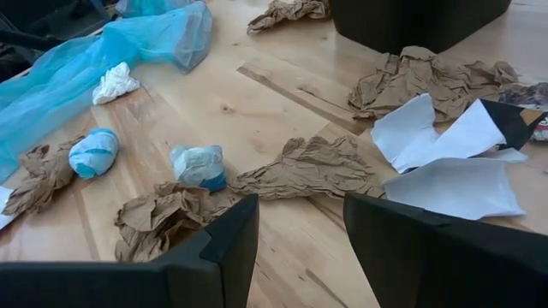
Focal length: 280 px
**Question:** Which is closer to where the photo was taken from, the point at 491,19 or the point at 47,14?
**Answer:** the point at 491,19

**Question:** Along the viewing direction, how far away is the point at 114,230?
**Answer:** 9.5in

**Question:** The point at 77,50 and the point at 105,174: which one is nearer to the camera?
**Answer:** the point at 105,174

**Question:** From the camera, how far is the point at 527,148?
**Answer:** 7.2in

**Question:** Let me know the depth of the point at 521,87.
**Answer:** 8.1in

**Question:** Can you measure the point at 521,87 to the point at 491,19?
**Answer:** 4.4in

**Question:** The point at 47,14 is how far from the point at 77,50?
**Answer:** 112.9in

